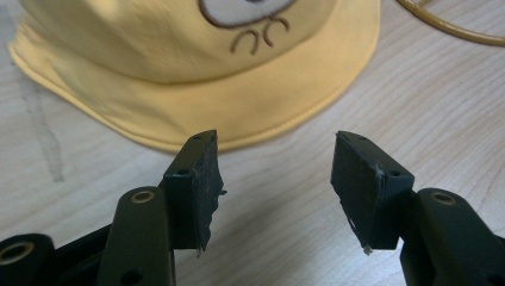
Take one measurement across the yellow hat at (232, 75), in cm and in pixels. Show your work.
Physical size ~ 19.3 cm
Endpoints: (29, 75), (356, 75)
Size in pixels = 356 - 29 = 327 px
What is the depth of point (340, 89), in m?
0.16
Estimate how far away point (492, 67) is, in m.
0.17
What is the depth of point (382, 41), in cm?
17.7
